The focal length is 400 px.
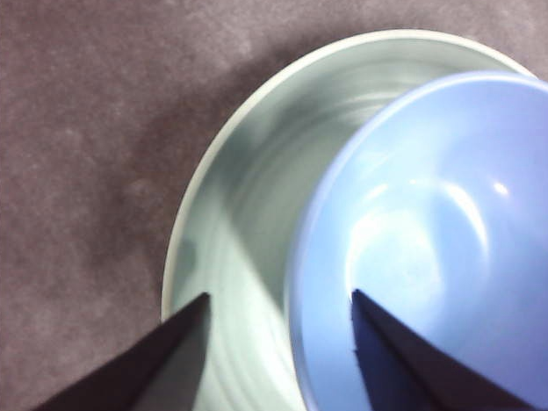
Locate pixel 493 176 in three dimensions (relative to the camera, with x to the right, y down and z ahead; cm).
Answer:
(8.7, -1.2, 15.7)

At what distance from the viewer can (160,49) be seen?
0.153 meters

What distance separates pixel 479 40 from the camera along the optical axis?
0.614 ft

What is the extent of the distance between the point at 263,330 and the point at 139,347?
0.234ft

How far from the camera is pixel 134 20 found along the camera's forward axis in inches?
5.94

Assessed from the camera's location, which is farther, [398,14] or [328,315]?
[398,14]

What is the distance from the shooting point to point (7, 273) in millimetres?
139

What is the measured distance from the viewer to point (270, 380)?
0.154 metres

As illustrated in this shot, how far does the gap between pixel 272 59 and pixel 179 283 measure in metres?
0.096

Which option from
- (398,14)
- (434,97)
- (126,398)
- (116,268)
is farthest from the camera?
(398,14)

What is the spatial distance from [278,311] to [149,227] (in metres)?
0.059

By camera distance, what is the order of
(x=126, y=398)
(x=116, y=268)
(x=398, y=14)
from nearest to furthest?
(x=126, y=398), (x=116, y=268), (x=398, y=14)

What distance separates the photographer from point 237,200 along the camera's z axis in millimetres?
149

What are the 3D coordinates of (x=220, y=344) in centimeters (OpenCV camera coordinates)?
(-1.9, 5.1, 14.5)

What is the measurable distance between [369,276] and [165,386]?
0.325ft

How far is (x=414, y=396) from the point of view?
76 mm

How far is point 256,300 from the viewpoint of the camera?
153mm

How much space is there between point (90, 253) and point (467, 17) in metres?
0.193

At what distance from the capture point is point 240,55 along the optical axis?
0.523ft

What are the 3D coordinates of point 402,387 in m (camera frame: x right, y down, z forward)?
(0.026, 0.037, 0.081)

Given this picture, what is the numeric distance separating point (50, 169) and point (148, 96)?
4.3 cm

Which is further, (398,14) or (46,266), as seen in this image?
(398,14)

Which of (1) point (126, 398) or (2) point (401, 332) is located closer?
(1) point (126, 398)
